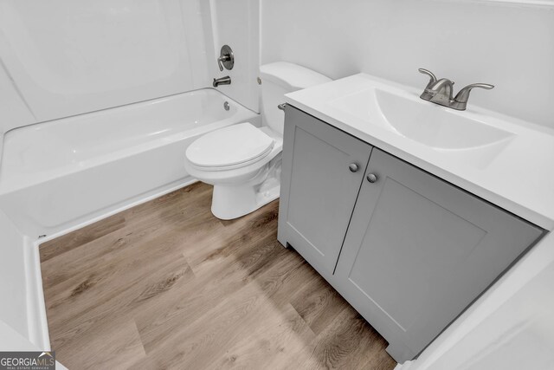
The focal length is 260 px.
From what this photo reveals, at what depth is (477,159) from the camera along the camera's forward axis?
78 cm

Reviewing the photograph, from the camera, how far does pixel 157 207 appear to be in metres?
1.64

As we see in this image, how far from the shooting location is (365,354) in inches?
40.7

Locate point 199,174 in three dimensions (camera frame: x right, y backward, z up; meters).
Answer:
(-0.39, -1.28, 0.05)

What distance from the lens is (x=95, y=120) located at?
186 centimetres

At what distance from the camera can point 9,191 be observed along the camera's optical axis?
3.94 feet

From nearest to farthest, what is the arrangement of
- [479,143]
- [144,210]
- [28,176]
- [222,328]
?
[479,143]
[222,328]
[28,176]
[144,210]

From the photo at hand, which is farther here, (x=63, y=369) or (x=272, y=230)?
(x=272, y=230)

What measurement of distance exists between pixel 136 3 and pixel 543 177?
7.37ft

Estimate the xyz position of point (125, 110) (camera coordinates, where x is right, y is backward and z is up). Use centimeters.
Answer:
(-116, -195, 57)

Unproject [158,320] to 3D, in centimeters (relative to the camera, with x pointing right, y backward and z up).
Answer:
(-51, -111, -59)

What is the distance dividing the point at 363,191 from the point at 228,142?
2.75ft

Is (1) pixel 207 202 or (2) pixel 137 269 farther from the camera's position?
(1) pixel 207 202

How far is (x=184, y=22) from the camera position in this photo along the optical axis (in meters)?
1.93

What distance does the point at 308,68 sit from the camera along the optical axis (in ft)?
4.57

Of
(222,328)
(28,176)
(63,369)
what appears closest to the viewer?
(63,369)

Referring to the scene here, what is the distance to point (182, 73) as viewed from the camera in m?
2.10

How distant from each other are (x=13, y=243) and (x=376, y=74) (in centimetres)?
183

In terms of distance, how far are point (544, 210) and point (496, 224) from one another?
8cm

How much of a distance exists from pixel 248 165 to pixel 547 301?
3.64 feet

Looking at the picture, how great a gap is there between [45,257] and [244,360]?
1158 mm

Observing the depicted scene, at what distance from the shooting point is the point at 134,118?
79.1 inches

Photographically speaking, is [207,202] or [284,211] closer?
[284,211]
